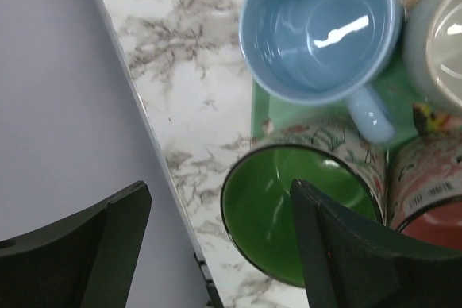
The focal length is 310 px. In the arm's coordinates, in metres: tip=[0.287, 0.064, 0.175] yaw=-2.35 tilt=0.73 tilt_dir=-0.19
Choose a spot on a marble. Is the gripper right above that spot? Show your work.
Marble: at (172, 4)
Where the gripper would land: (256, 158)
Error right in the image ~ -0.136 m
Error up in the image ~ 0.109 m
Image right, in the arm's axes = (cos(yaw), sin(yaw)) = (cos(-2.35), sin(-2.35)) = (-0.703, -0.711)
Image up, in the arm's axes = (-sin(yaw), cos(yaw)) = (0.711, -0.703)
Move = error right * image right + error up * image up = -0.136 * (-0.703, -0.711) + 0.109 * (0.711, -0.703) = (0.173, 0.020) m
New position = tip + move = (0.287, 0.064) + (0.173, 0.020) = (0.460, 0.084) m
Distance to move = sqrt(0.173**2 + 0.020**2) = 0.174 m
Lined up (within 0.02 m)? 0.174 >= 0.02, so no
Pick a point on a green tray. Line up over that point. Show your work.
Green tray: at (393, 86)
Where the gripper would land: (256, 158)
Error right in the image ~ 0.071 m
Error up in the image ~ 0.038 m
Image right, in the arm's axes = (cos(yaw), sin(yaw)) = (cos(-2.35), sin(-2.35)) = (-0.703, -0.711)
Image up, in the arm's axes = (-sin(yaw), cos(yaw)) = (0.711, -0.703)
Move = error right * image right + error up * image up = 0.071 * (-0.703, -0.711) + 0.038 * (0.711, -0.703) = (-0.023, -0.077) m
New position = tip + move = (0.287, 0.064) + (-0.023, -0.077) = (0.264, -0.013) m
Distance to move = sqrt((-0.023)**2 + (-0.077)**2) = 0.080 m
Lined up already (within 0.02 m)? 0.080 >= 0.02, so no
